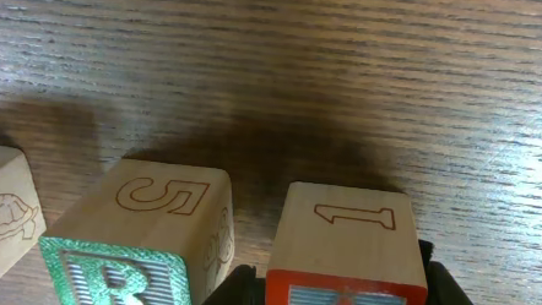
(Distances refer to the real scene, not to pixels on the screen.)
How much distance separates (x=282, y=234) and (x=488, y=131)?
5.1 cm

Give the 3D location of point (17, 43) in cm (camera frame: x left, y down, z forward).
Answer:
(5.8, -2.5, 9.7)

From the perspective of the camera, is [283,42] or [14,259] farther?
[14,259]

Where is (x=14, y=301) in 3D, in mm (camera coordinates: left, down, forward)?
(89, 52, 150)

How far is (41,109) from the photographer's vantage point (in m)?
0.105

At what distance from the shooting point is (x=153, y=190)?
95 mm

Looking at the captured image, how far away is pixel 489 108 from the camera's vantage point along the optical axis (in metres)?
0.082

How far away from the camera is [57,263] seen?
8.7cm

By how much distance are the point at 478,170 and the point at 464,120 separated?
1.4 cm

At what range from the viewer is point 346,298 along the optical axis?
74 mm

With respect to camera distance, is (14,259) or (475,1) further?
(14,259)

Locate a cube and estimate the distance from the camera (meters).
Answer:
(342,234), 0.083 meters

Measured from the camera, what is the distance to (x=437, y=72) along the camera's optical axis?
80 millimetres

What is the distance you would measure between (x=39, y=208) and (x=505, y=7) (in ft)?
0.425

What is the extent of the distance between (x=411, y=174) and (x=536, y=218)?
0.111 ft

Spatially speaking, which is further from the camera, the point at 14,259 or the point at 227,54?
the point at 14,259

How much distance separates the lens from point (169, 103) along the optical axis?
0.319ft

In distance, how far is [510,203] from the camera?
92mm
